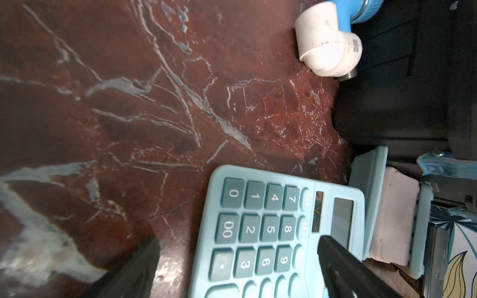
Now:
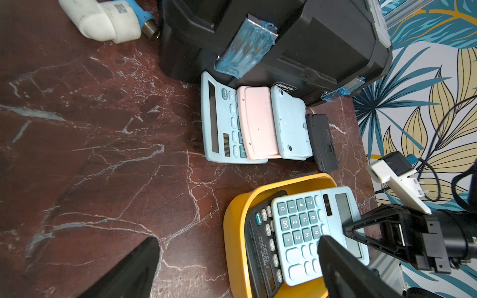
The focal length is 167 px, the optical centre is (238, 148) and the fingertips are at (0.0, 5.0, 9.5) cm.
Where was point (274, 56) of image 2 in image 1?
out of view
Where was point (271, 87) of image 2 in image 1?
[423, 183]
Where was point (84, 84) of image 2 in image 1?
[276, 111]
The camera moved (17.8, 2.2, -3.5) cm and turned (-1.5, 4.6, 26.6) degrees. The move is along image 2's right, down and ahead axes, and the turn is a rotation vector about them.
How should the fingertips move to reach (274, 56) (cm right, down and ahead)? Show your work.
Same point in image 1: out of view, so can't triangulate
Depth ~ 21.3 cm
Right of the camera ~ 4.7 cm
Down from the camera ~ -10.9 cm
Offset = (right, down, depth) - fingertips = (4.7, -10.9, 21.3) - (0.0, 5.0, 9.5) = (4.7, -15.9, 11.8) cm
Between the fingers? no
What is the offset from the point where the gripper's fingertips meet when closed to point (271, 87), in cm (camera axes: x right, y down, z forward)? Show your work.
Same point in image 1: (423, 183)
Lens distortion: small
With the camera's turn undone = (423, 183) rotated by (1.5, -4.6, -26.6) degrees = (392, 99)
Disparity in x = 392 - 271 = 121 px
Pixels from centre = 392 - 238 = 154 px
Depth = (focal length * move right - pixels from centre * move ahead) / disparity = (167 * 17.8 - 154 * (-3.5)) / 121 = (2972.6 - (-539)) / 121 = 3511.6 / 121 = 29.0 cm
Right of the camera ~ 5.9 cm
Down from the camera ~ -10.0 cm
Offset = (right, down, depth) - fingertips = (5.9, -10.0, 29.0) - (0.0, 5.0, 9.5) = (5.9, -15.0, 19.5) cm
Between the fingers? no
